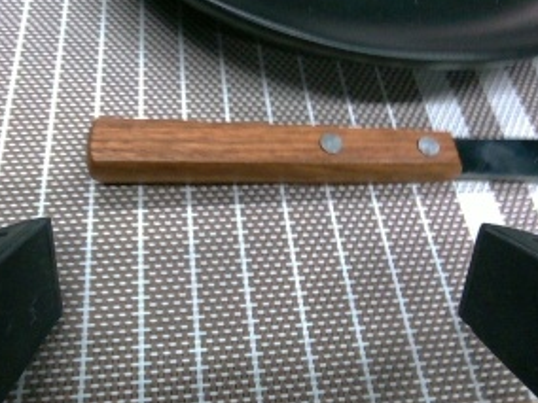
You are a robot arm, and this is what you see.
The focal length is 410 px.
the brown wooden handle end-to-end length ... 10 cm
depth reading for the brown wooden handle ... 10 cm
